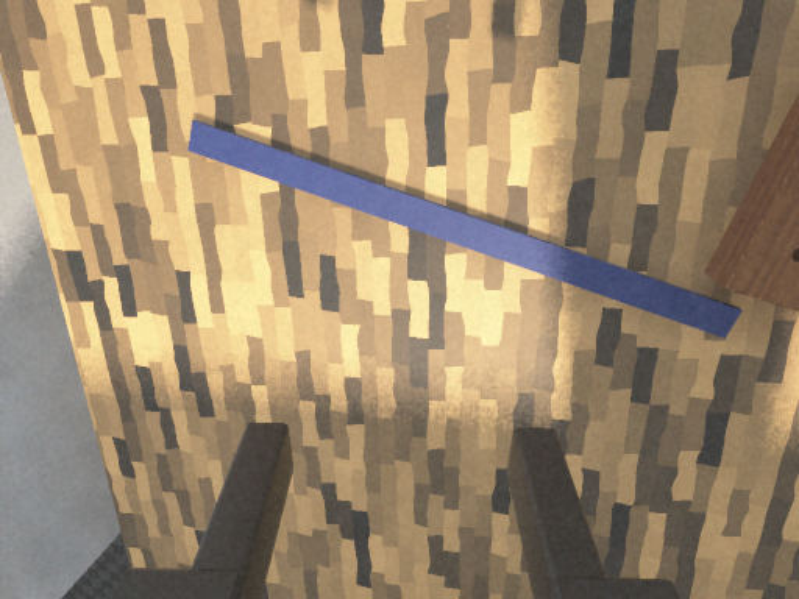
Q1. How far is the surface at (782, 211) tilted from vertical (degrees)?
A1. 90°

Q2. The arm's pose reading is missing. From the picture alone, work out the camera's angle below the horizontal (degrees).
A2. 67°

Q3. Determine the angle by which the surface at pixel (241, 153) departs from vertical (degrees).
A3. 90°

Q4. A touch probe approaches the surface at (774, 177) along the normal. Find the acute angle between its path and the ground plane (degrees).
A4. 0°

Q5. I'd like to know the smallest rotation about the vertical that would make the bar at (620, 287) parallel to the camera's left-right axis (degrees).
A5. 17°

